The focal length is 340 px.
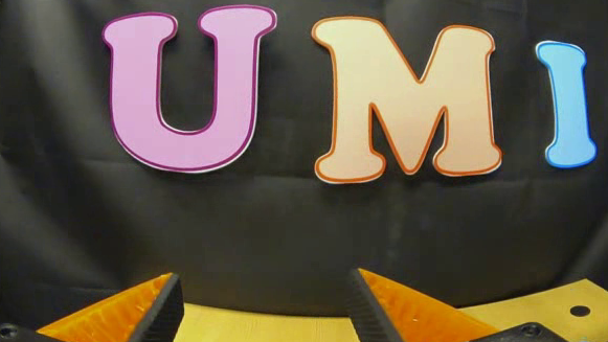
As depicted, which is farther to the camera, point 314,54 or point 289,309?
point 289,309

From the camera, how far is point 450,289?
0.568 meters

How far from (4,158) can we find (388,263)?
2.621 feet

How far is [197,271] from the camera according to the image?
568mm

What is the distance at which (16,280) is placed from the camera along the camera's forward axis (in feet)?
1.664

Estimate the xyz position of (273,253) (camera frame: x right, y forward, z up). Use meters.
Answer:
(-0.049, 0.554, -0.161)

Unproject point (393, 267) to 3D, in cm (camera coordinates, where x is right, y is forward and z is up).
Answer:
(16.1, 55.9, -19.6)

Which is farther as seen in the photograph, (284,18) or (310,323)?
(310,323)

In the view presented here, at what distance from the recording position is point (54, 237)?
529 millimetres

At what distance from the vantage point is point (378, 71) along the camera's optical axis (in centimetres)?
50.8

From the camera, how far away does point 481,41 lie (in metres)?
0.500

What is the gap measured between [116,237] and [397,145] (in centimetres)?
53.5

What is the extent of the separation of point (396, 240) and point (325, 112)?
27.0cm

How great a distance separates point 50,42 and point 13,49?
0.393 feet

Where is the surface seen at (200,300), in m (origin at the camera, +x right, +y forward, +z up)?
(-0.192, 0.585, -0.292)

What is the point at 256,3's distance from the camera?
49.9 cm

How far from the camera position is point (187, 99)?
51.9cm

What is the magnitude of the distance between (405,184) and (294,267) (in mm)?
244

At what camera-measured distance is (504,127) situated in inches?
20.12

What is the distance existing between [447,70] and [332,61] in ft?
0.654

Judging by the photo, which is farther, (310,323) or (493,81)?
(310,323)
